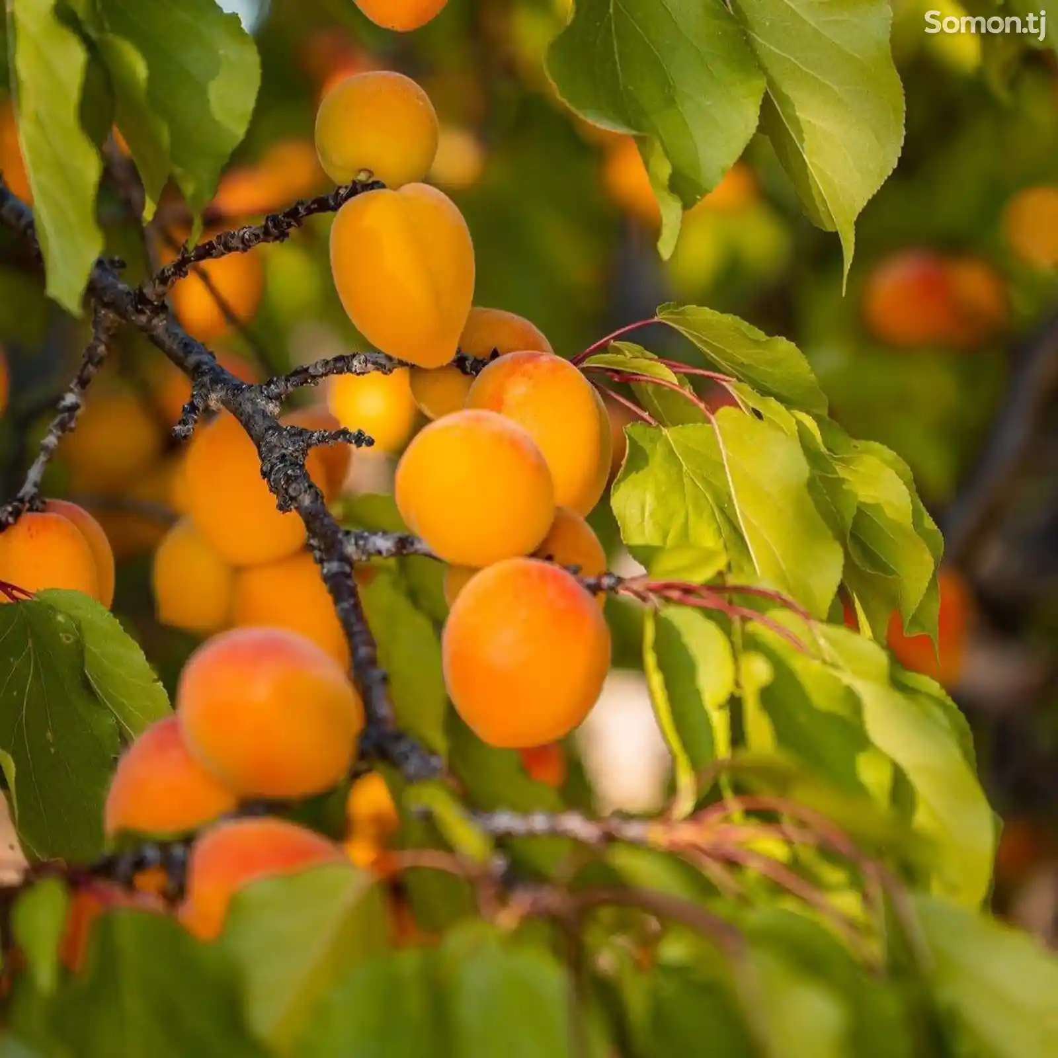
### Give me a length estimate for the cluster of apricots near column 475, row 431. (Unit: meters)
0.186 meters.

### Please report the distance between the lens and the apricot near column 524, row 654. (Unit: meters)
0.528 meters.

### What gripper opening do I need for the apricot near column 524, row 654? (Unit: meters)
0.041 meters.

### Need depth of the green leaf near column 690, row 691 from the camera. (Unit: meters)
0.542 meters.

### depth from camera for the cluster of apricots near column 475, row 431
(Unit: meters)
0.558 meters.

